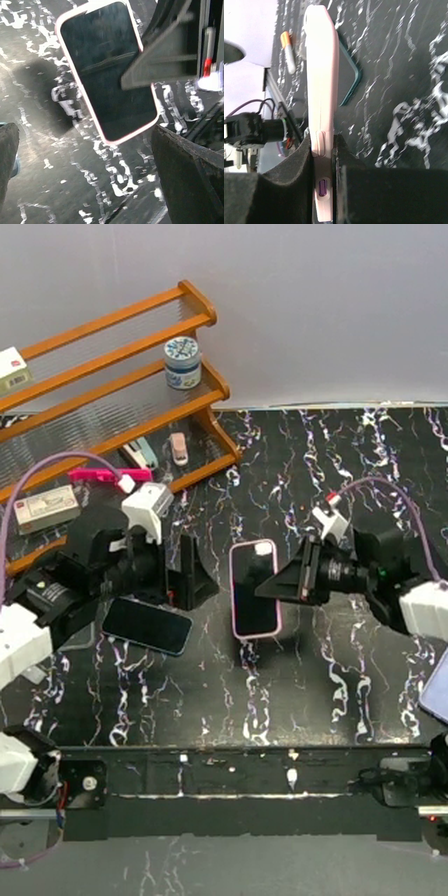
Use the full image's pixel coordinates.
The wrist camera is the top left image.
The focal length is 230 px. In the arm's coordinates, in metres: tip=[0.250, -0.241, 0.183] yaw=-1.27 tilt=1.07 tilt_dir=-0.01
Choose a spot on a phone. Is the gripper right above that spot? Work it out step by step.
Phone: pixel (105, 68)
Spot straight below the gripper: (24, 127)
Gap right in the image ~ 0.050 m
Gap up in the image ~ 0.058 m
Image right, in the arm's axes = (cos(yaw), sin(yaw)) = (cos(-1.27), sin(-1.27)) = (0.296, -0.955)
Image up, in the arm's axes = (-sin(yaw), cos(yaw)) = (0.955, 0.296)
Move = gap right * image right + gap up * image up = 0.050 * (0.296, -0.955) + 0.058 * (0.955, 0.296) = (0.070, -0.031) m
New position = tip + move = (0.250, -0.241) + (0.070, -0.031) = (0.320, -0.272) m
Length of the move = sqrt(0.070**2 + (-0.031)**2) = 0.077 m
Lined up (within 0.02 m)? 0.077 >= 0.02, so no
